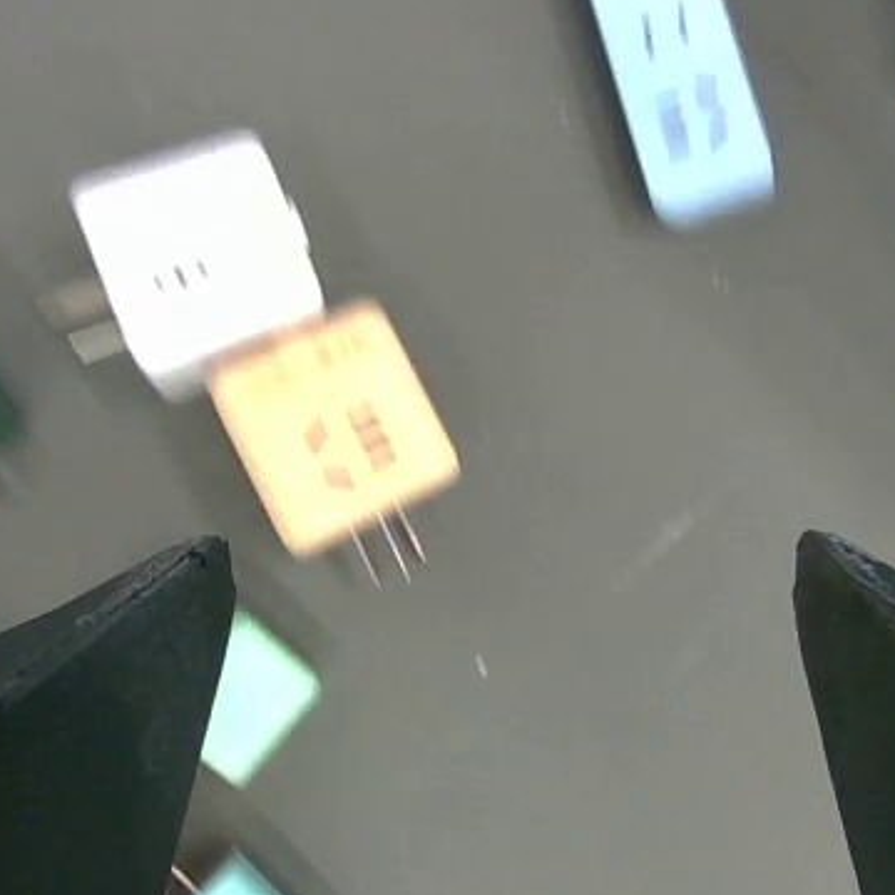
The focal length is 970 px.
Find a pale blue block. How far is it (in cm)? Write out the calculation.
Location: (267, 692)
Endpoints: (247, 779), (280, 641)
Apparent size = sqrt((280 - 247)**2 + (779 - 641)**2) = 142 px
Real size ~ 4.2 cm
Depth = focal length * real size / apparent size = 970 * 4.2 / 142 = 28.7 cm
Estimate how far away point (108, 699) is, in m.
0.107
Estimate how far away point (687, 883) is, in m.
0.338
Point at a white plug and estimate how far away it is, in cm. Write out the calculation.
Location: (195, 232)
Endpoints: (106, 295), (304, 237)
Apparent size = sqrt((304 - 106)**2 + (295 - 237)**2) = 206 px
Real size ~ 5.9 cm
Depth = focal length * real size / apparent size = 970 * 5.9 / 206 = 27.8 cm
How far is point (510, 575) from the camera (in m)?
0.342
